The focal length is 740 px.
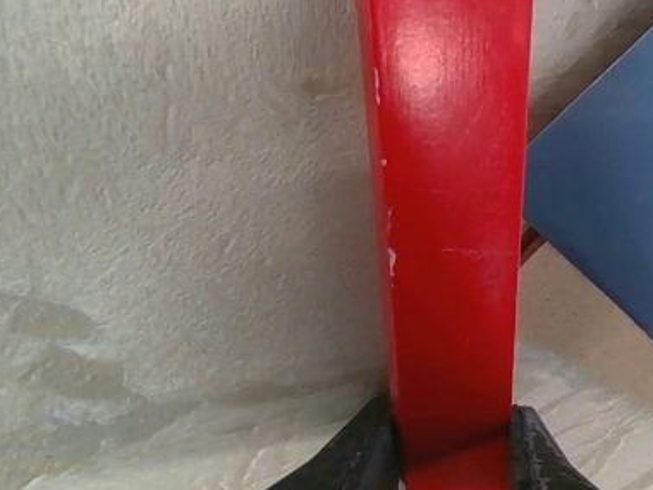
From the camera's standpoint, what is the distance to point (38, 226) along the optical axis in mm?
111

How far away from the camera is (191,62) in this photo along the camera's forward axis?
0.335 ft

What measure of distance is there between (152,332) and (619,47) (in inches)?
3.39

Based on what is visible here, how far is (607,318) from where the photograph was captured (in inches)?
5.63

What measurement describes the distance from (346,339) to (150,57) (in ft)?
0.188

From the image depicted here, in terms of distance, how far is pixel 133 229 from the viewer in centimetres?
11.4

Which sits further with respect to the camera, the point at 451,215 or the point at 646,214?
the point at 646,214

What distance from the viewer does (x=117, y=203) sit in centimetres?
11.1

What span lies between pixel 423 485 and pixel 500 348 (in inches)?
1.35

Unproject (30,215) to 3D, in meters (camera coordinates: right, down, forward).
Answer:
(-0.038, -0.004, 0.110)

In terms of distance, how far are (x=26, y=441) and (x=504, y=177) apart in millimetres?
89

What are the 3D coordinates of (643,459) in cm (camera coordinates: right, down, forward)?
(8.2, 5.6, 17.9)

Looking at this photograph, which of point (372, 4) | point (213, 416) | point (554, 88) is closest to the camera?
point (372, 4)

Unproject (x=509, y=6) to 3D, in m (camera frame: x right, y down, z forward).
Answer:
(0.022, -0.029, 0.088)

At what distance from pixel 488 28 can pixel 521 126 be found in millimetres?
14

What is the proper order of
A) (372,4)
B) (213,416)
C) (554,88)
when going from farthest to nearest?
(213,416), (554,88), (372,4)

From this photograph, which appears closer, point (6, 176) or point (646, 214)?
point (6, 176)

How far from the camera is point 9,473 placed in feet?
0.440

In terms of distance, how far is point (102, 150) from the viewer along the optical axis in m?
0.106

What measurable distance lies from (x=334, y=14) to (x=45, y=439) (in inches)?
3.28

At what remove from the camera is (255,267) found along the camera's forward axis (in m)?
0.121

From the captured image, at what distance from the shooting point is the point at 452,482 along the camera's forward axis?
0.134 meters

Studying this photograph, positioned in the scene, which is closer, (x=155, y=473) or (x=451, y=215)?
(x=451, y=215)
